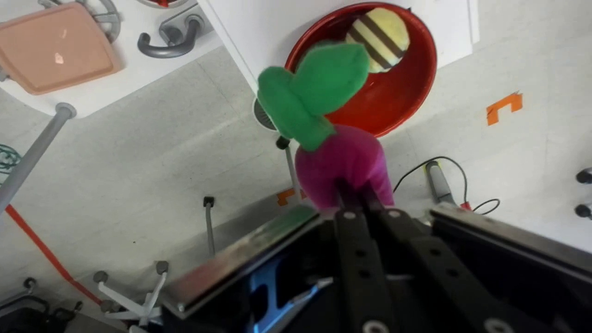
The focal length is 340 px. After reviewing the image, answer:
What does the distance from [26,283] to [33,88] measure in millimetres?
1778

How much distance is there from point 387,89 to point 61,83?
2.283ft

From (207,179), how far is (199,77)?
520 mm

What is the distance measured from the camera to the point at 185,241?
1.881 metres

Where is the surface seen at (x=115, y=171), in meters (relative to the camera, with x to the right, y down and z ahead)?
(-0.797, 0.024, 1.503)

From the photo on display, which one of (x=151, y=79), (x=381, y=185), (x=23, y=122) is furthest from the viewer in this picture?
(x=23, y=122)

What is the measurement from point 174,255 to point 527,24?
6.529ft

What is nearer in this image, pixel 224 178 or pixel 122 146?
pixel 122 146

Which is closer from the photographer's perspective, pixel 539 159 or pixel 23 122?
pixel 23 122

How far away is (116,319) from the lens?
2246 millimetres

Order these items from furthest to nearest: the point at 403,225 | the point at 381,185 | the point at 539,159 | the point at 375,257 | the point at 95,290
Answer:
the point at 95,290 → the point at 539,159 → the point at 381,185 → the point at 403,225 → the point at 375,257

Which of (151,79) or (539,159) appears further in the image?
(539,159)

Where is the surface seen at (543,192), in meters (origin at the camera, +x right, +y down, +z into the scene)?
(1.376, 0.143, 1.882)

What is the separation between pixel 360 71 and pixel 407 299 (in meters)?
0.098

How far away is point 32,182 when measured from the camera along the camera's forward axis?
1.494 meters

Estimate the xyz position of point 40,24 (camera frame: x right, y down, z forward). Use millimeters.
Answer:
(-484, -269, 645)

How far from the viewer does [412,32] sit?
309 millimetres

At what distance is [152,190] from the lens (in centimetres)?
159.9

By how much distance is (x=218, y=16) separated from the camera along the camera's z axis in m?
0.341

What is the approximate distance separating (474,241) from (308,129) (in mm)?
85

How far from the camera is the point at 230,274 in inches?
3.70

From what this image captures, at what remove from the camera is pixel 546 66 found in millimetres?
1368

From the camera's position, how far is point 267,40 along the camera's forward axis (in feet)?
1.192
